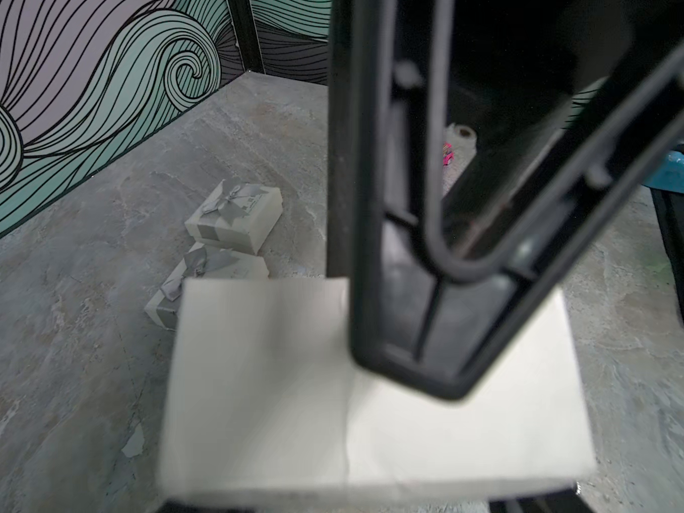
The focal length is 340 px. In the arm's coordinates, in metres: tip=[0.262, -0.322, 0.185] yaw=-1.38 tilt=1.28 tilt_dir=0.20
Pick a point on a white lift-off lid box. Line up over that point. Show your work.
White lift-off lid box: at (286, 429)
Going straight down, the gripper lands: below the picture
Gap right in the picture: about -0.013 m
Gap up in the picture: about -0.015 m (measured in the arm's xy plane; from this camera angle, the point appears above the landing spot)
Picture right, in the arm's axes = (cos(yaw), sin(yaw)) = (cos(-1.38), sin(-1.38)) = (0.190, -0.982)
Picture up, in the arm's axes = (-sin(yaw), cos(yaw)) = (0.982, 0.190)
Move = gap right * picture right + gap up * picture up = -0.013 * (0.190, -0.982) + (-0.015) * (0.982, 0.190) = (-0.017, 0.010) m
Goal = tip + move = (0.262, -0.322) + (-0.017, 0.010) = (0.245, -0.312) m
Length of the move = sqrt((-0.017)^2 + 0.010^2) = 0.01972 m
Lined up before the move (within 0.02 m)? 0.01972 < 0.02, so yes
